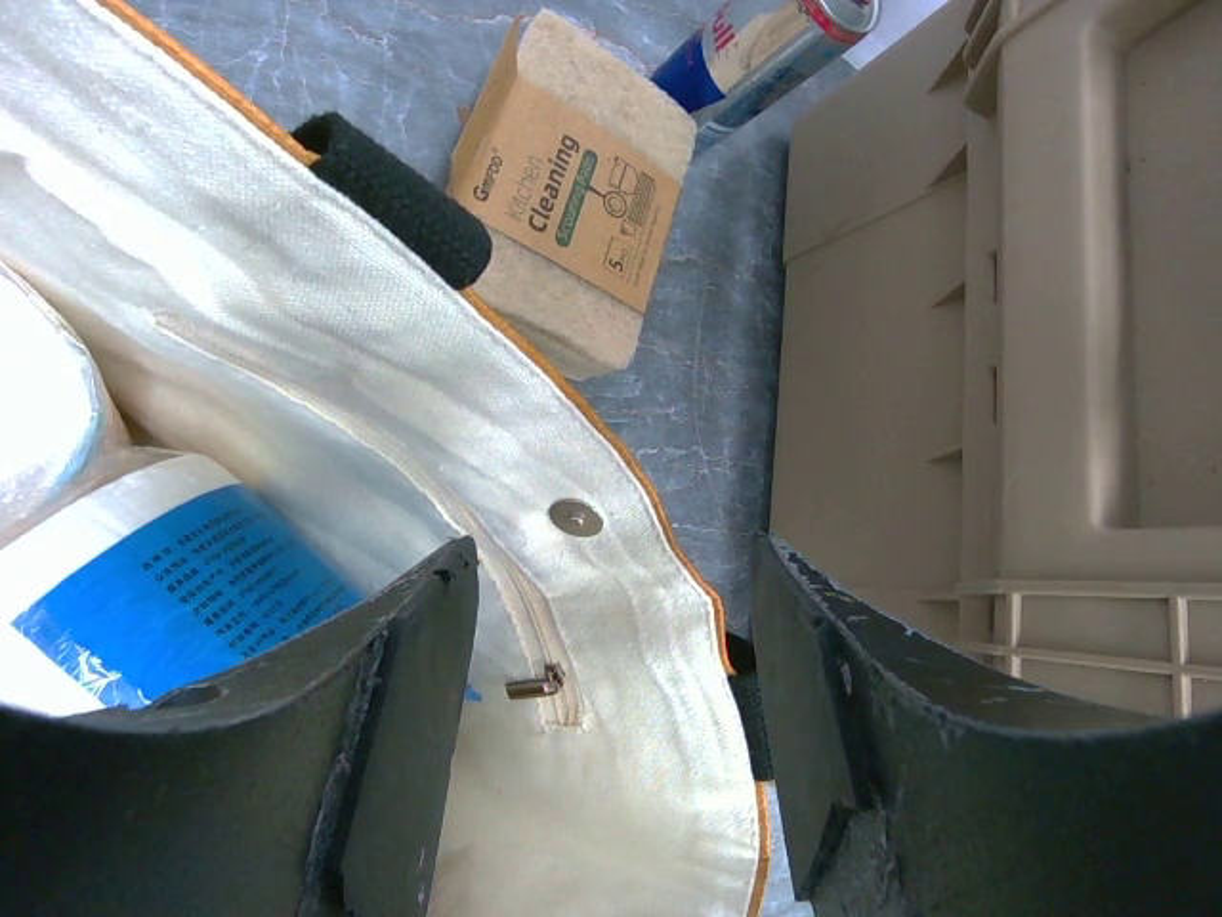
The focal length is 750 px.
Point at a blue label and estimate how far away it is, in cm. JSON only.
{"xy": [214, 583], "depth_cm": 18.2}
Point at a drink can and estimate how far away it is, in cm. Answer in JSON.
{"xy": [757, 48], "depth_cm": 35.8}
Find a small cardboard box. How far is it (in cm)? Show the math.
Location: (541, 172)
Endpoints: (476, 108), (670, 219)
Size in pixels = √((670 − 476)² + (219 − 108)²) = 224 px
Physical size ≈ 10.3 cm
Depth = focal length × physical size ÷ size in pixels = 750 × 10.3 ÷ 224 = 34.5 cm
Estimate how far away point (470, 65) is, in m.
0.375
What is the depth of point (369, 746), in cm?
8.4
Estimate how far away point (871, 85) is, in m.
0.422
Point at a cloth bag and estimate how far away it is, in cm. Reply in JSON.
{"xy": [264, 333], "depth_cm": 14.7}
